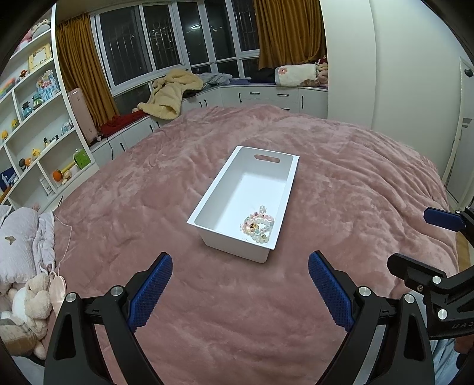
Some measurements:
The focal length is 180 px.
Is it the wide bed @ column 207, row 296 or the pink bed @ column 147, row 192 that's farther from the camera?

The pink bed

how wide the white bin @ column 237, row 204 is? Round it.

0.18 meters

